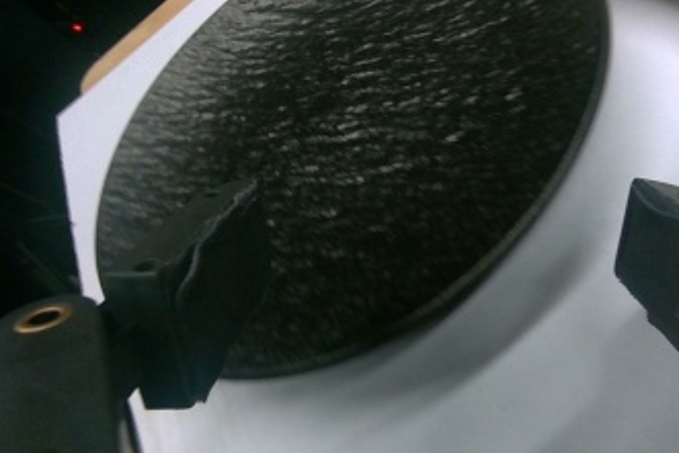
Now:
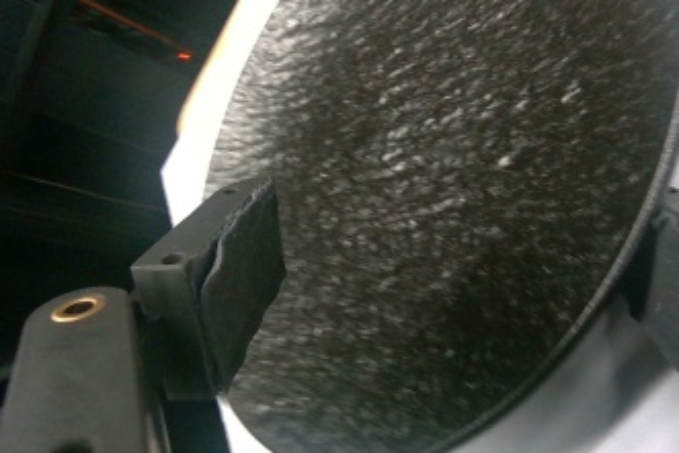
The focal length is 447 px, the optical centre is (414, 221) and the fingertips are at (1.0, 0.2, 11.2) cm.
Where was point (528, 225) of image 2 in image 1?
[468, 181]
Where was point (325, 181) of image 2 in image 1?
[272, 140]
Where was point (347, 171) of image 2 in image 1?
[299, 134]
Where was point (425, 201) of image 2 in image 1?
[374, 164]
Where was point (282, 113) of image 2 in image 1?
[235, 76]
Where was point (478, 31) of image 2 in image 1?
[443, 44]
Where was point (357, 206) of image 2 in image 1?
[305, 163]
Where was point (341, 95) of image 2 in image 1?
[303, 72]
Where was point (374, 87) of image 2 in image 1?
[338, 70]
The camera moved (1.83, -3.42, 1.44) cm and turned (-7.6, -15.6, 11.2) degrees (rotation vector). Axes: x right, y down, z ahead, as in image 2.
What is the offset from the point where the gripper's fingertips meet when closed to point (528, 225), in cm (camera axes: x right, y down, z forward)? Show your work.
Match in image 1: (468, 181)
Lens distortion: small
Without the rotation = (468, 181) rotated by (7.6, 15.6, -11.2) degrees = (585, 92)
Parallax in y = 92 - 225 = -133 px
Pixels from centre = 92 - 221 = -129 px
Depth = (focal length × move down - pixels from centre × move ahead) / parallax = (447 × (-3.42) - (-129) × 1.44) / (-133) = (-1528.74 - (-185.76)) / (-133) = -1342.98 / (-133) = 10.1 cm
Right of the camera = (x - centre x) × depth / focal length = (528 - 414) × 10.1 / 447 = 2.6 cm
Down from the camera = (y - centre y) × depth / focal length = (225 - 221) × 10.1 / 447 = 0.1 cm
From the fingertips = (right, down, depth) - fingertips = (2.6, 0.1, 10.1) - (1.0, 0.2, 11.2) = (1.6, -0.1, -1.1) cm
Between the fingers? yes
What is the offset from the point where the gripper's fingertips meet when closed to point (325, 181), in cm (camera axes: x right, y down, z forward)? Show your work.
Match in image 1: (272, 140)
Lens distortion: small
Without the rotation = (272, 140) rotated by (7.6, 15.6, -11.2) degrees = (377, 100)
Parallax in y = 100 - 181 = -81 px
Pixels from centre = 100 - 221 = -121 px
Depth = (focal length × move down - pixels from centre × move ahead) / parallax = (447 × (-3.42) - (-121) × 1.44) / (-81) = (-1528.74 - (-174.24)) / (-81) = -1354.5 / (-81) = 16.7 cm
Right of the camera = (x - centre x) × depth / focal length = (325 - 414) × 16.7 / 447 = -3.3 cm
Down from the camera = (y - centre y) × depth / focal length = (181 - 221) × 16.7 / 447 = -1.5 cm
From the fingertips = (right, down, depth) - fingertips = (-3.3, -1.5, 16.7) - (1.0, 0.2, 11.2) = (-4.3, -1.7, 5.5) cm
Between the fingers? no
